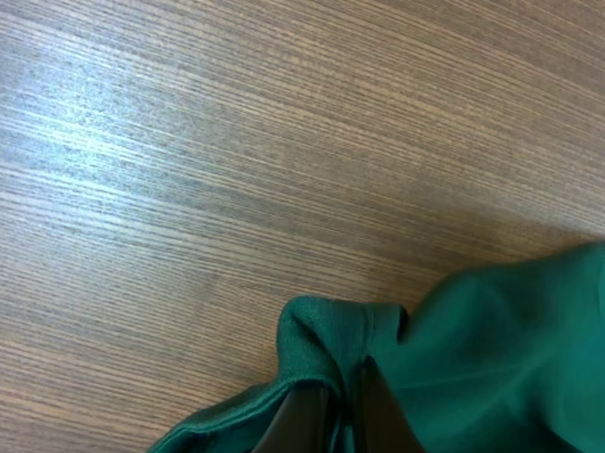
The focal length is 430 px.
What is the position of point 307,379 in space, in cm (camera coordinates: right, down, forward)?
(0.1, 2.8, 8.0)

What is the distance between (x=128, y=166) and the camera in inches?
9.16

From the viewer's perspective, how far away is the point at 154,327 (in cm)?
23.7

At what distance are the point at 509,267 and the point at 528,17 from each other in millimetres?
152

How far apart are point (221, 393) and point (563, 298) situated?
204 millimetres

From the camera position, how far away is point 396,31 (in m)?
0.240

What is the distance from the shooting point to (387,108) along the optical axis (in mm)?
242

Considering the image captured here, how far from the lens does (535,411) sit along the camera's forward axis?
0.245 meters

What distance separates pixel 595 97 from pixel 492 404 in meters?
0.199

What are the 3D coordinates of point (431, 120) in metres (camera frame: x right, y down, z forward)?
(0.075, -0.062, 0.245)

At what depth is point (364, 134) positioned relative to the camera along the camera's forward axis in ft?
0.794

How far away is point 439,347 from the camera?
9.30 inches

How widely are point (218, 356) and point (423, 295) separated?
121mm

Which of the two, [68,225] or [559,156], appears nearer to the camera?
[68,225]

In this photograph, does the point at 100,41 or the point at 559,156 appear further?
the point at 559,156

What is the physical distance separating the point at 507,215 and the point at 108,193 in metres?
0.225

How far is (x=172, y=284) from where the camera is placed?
0.778 feet

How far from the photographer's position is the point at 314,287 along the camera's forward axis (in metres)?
0.244

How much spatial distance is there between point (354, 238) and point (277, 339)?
71 millimetres

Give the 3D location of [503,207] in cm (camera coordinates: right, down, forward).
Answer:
(12.2, -1.1, 25.1)
